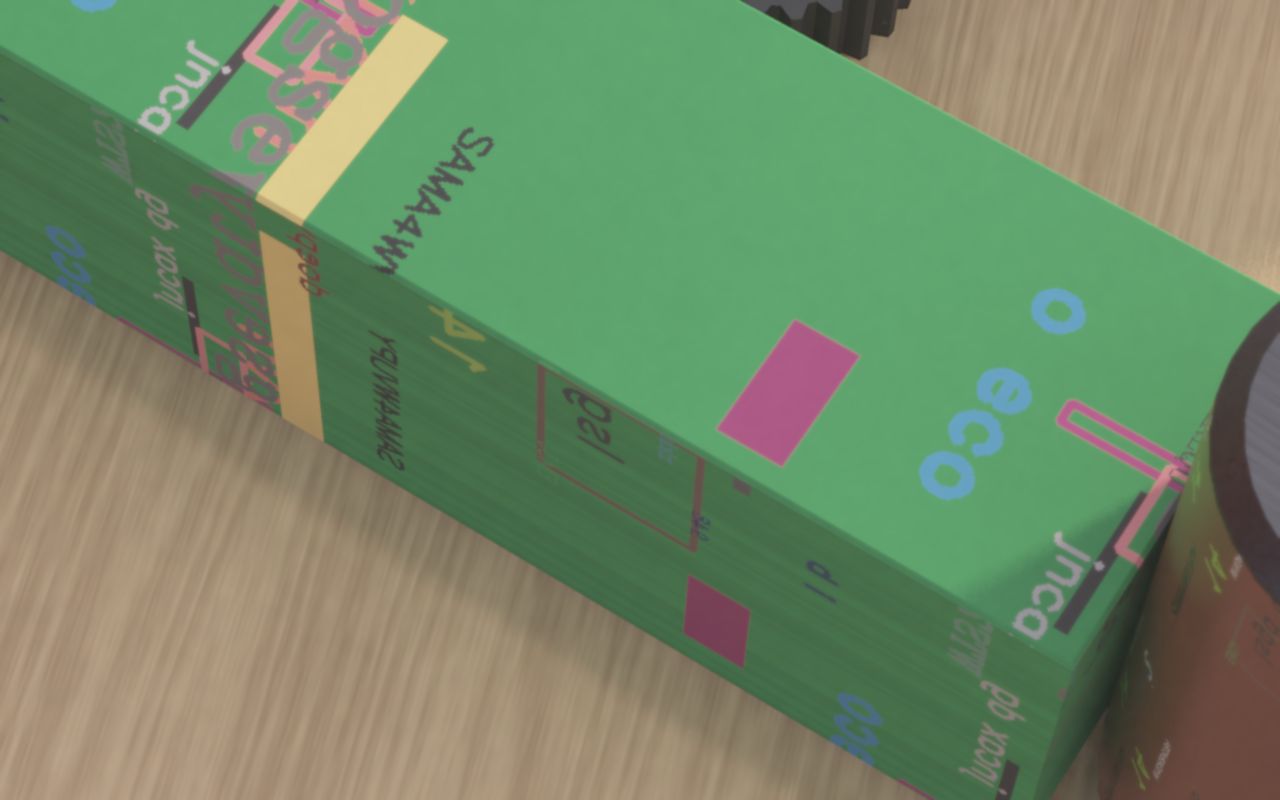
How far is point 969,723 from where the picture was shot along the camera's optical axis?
575 millimetres

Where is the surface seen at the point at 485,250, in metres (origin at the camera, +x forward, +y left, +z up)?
(0.570, 0.023, 0.023)

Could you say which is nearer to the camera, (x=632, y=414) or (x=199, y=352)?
(x=632, y=414)

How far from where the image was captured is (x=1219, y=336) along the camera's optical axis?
56.7cm

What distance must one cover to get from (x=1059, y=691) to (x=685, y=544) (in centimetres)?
6.8

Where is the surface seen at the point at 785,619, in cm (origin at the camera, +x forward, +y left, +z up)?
(58.4, -2.3, -3.4)

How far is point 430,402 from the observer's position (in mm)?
597

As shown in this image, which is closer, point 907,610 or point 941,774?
point 907,610

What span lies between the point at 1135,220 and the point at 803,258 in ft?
0.17

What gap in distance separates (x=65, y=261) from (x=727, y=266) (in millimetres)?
130

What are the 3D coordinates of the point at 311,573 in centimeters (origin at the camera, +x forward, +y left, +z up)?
(62.5, 5.5, -2.9)

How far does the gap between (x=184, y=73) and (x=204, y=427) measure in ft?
0.25

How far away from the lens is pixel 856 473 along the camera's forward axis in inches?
21.82

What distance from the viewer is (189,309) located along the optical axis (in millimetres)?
623

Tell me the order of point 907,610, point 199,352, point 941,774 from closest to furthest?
point 907,610
point 941,774
point 199,352

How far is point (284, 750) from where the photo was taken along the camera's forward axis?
2.000 feet

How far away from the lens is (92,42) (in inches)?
23.08

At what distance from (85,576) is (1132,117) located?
0.20 m

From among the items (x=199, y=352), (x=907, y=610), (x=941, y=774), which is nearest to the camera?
(x=907, y=610)

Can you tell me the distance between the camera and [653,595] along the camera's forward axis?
1.989ft

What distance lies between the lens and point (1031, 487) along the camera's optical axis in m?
0.55

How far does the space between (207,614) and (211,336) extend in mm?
47

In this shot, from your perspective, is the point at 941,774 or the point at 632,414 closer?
the point at 632,414
